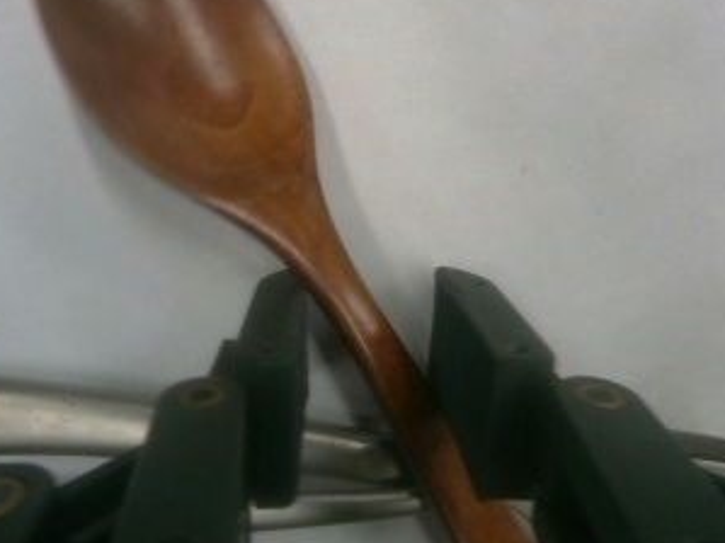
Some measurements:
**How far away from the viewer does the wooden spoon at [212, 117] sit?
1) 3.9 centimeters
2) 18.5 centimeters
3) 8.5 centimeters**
3

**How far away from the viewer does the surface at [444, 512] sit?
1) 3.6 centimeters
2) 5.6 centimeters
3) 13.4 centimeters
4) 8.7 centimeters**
4

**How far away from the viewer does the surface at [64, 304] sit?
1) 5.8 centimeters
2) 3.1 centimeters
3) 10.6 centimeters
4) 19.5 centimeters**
3

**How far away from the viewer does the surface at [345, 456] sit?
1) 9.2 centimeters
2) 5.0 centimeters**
1

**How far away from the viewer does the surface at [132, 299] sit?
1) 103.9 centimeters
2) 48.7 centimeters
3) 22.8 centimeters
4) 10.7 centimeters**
4

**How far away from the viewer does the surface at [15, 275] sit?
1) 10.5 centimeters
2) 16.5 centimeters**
1

